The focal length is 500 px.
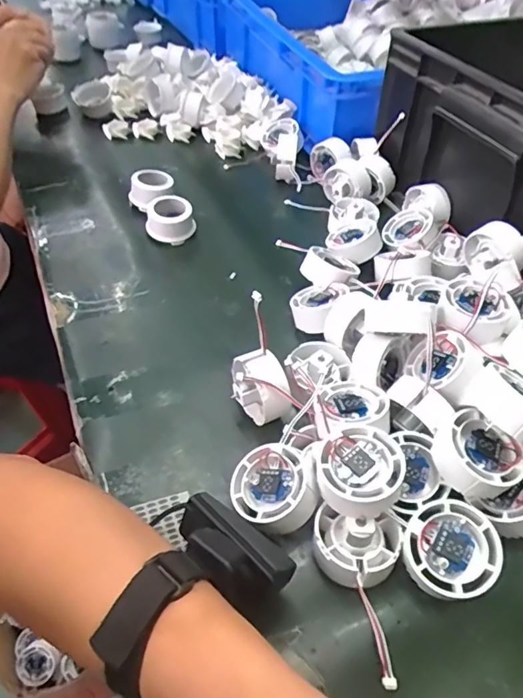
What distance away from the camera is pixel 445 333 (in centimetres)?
38.8

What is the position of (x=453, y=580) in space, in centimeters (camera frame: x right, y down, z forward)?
(11.2, 13.5, 29.4)

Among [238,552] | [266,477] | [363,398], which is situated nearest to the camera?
[238,552]

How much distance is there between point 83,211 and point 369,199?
1.149 feet

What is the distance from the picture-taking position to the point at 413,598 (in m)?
0.312

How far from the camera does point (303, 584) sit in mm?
313

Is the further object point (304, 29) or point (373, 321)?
point (304, 29)

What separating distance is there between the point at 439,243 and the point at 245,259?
205 mm

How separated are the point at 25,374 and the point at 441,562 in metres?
0.853

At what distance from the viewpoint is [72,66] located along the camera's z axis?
911 millimetres

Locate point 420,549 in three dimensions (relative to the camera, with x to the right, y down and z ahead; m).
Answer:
(0.095, 0.120, 0.303)

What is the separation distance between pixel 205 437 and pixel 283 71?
0.580 metres

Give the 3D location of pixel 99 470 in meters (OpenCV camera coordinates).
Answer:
(-0.118, 0.088, 0.367)

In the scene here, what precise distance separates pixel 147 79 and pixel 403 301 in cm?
60.8

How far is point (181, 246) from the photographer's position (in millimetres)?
568

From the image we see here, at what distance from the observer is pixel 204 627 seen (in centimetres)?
24.0

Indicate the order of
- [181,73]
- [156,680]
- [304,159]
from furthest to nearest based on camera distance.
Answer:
[181,73] → [304,159] → [156,680]

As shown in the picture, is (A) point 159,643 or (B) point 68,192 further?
(B) point 68,192

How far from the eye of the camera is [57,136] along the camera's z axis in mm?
765

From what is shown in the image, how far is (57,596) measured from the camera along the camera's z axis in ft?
0.890

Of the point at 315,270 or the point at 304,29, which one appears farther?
the point at 304,29

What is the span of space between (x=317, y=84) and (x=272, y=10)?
0.942ft

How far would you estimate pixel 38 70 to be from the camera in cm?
67.1
